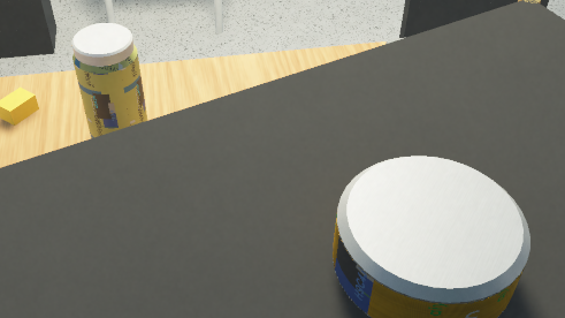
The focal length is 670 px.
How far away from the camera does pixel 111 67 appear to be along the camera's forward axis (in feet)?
2.223

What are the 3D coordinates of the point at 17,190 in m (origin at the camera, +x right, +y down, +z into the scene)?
(-0.138, 0.016, 0.351)

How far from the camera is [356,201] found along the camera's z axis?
11.94 inches

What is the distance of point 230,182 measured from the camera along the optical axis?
35.9 cm

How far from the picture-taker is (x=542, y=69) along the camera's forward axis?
439 mm

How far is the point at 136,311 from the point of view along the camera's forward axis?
0.300 meters

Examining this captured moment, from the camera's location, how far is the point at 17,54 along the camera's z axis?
2.326 meters

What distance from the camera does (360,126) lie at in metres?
0.394

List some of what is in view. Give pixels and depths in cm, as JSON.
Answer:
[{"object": "block", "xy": [17, 106], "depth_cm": 79.0}, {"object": "jar", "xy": [108, 77], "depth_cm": 68.1}, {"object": "can", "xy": [429, 247], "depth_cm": 28.5}]

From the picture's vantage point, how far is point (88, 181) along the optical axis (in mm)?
357
